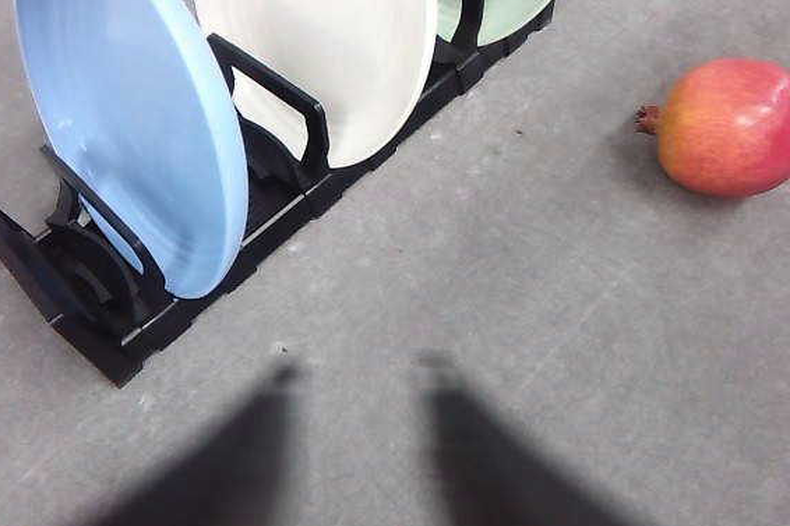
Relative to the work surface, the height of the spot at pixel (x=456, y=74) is 1.8 cm.
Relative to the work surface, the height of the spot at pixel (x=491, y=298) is 0.0 cm.
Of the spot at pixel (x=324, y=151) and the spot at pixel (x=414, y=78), the spot at pixel (x=414, y=78) is higher.
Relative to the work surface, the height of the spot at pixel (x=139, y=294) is 2.7 cm.
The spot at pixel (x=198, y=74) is 16.2 cm above the work surface.
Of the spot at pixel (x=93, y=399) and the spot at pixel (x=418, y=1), the spot at pixel (x=418, y=1) is higher.
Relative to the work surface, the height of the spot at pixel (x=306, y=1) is 8.8 cm.
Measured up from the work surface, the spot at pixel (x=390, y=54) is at 8.7 cm.
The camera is 33.3 cm above the work surface.
